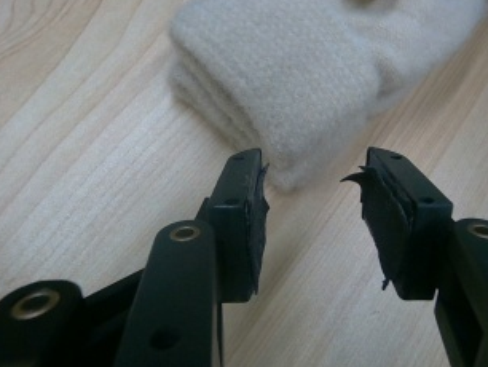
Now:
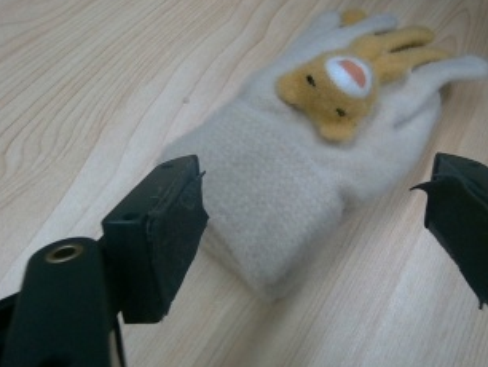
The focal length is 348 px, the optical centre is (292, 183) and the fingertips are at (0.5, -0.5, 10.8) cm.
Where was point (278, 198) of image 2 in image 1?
[306, 64]
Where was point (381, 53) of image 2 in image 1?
out of view
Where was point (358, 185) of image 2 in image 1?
[398, 58]
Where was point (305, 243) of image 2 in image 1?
[335, 116]
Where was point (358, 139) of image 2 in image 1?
out of view
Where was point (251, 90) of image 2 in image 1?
out of view
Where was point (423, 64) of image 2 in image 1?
out of view
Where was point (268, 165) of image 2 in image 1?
[295, 26]
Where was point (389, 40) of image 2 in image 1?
out of view
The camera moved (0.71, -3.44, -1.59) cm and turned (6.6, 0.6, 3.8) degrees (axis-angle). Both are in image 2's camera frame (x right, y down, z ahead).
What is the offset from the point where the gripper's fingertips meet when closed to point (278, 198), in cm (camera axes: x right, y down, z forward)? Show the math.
Same point in image 1: (306, 64)
Lens distortion: small
With the camera's turn undone = (306, 64) rotated by (-6.6, -0.6, -3.8) degrees = (296, 107)
Disparity in y = 107 - 198 = -91 px
Pixels from centre = 107 - 183 = -76 px
Depth = (focal length * move down - pixels from centre * move ahead) / disparity = (348 * (-3.44) - (-76) * (-1.59)) / (-91) = (-1197.12 - 120.84) / (-91) = -1317.96 / (-91) = 14.5 cm
Right of the camera = (x - centre x) * depth / focal length = (278 - 292) * 14.5 / 348 = -0.6 cm
Down from the camera = (y - centre y) * depth / focal length = (198 - 183) * 14.5 / 348 = 0.6 cm
From the fingertips = (right, down, depth) - fingertips = (-0.6, 0.6, 14.5) - (0.5, -0.5, 10.8) = (-1.1, 1.1, 3.7) cm
If I closed now, would that point be between the fingertips? no
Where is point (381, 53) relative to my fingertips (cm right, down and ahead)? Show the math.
Same point in image 1: out of view, so can't triangulate
Estimated depth ~ 18.3 cm
Right of the camera = (x - centre x) * depth / focal length = (381 - 292) * 18.3 / 348 = 4.7 cm
Down from the camera = (y - centre y) * depth / focal length = (53 - 183) * 18.3 / 348 = -6.8 cm
From the fingertips = (right, down, depth) - fingertips = (4.7, -6.8, 18.3) - (0.5, -0.5, 10.8) = (4.2, -6.3, 7.5) cm
If I closed now, would that point be between the fingertips? no
